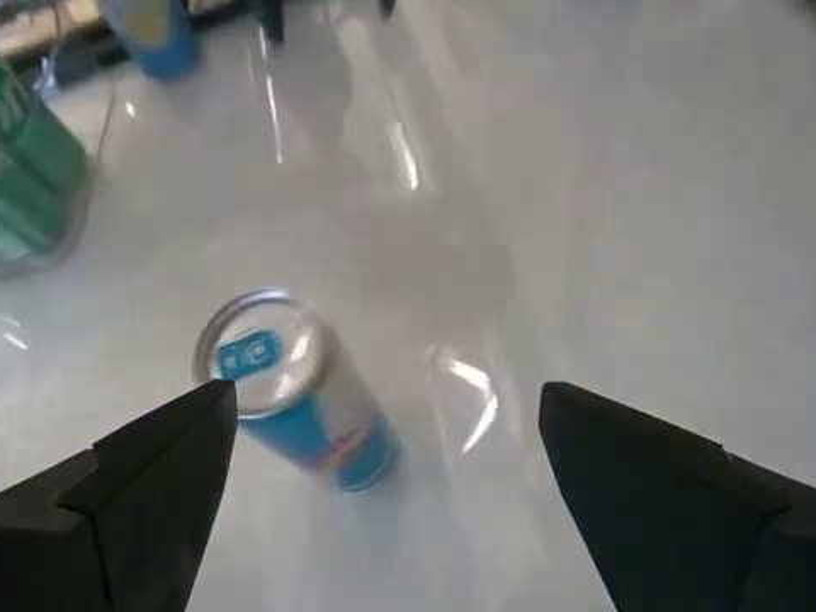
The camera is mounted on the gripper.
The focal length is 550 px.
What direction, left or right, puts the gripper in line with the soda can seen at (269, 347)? left
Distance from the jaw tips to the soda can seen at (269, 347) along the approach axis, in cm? 8.3 cm
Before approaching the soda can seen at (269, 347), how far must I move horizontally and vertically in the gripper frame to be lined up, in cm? left: 3.8 cm / down: 2.4 cm
